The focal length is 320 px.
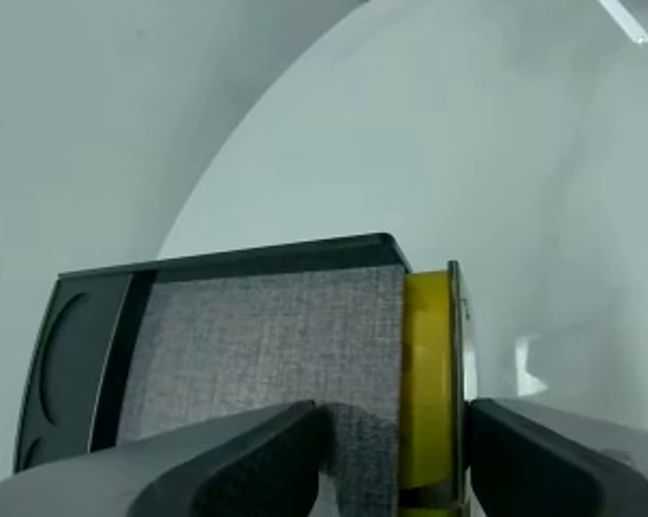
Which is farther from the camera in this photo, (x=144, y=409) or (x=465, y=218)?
(x=465, y=218)

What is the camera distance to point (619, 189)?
0.452 feet

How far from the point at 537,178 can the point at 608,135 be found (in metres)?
0.06

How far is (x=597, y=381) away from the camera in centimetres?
11.0

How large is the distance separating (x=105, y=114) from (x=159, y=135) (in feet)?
0.22

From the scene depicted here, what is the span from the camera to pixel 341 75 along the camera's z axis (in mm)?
330

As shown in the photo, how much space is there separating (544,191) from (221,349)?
0.637ft

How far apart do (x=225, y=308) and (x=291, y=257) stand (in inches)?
1.74

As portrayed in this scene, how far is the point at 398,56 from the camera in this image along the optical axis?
298mm

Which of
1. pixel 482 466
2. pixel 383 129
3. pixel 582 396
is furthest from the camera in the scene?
pixel 383 129

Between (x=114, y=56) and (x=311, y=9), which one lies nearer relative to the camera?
(x=114, y=56)

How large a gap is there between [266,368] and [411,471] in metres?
0.07

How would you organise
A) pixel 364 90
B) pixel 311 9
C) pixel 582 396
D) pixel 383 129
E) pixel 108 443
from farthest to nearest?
pixel 311 9
pixel 364 90
pixel 383 129
pixel 108 443
pixel 582 396

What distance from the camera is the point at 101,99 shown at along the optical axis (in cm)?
27.4

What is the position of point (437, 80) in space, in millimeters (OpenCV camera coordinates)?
(97, -161, 253)

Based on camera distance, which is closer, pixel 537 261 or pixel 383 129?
pixel 537 261

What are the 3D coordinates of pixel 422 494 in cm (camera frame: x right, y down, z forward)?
(2.7, 7.3, 8.4)

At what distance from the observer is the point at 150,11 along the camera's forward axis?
31.0cm

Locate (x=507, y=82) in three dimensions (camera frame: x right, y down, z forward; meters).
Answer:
(0.145, -0.145, 0.214)

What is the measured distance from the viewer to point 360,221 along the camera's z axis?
0.723 ft

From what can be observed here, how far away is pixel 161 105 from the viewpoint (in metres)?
0.34

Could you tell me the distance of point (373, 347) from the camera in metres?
0.11

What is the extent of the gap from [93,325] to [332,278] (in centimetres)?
15.0
